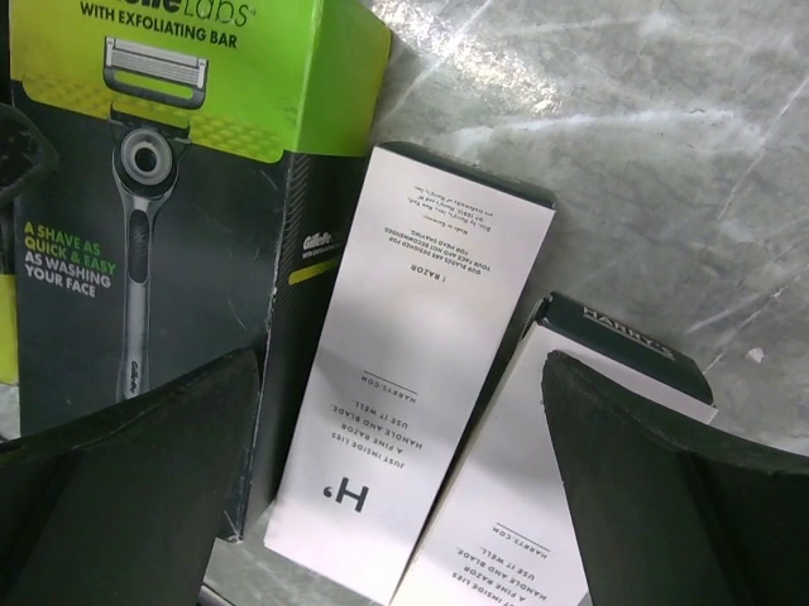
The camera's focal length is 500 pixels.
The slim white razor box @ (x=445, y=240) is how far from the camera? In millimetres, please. Approx. 147 mm.
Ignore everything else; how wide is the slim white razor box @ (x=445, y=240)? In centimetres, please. Approx. 5.5 cm.
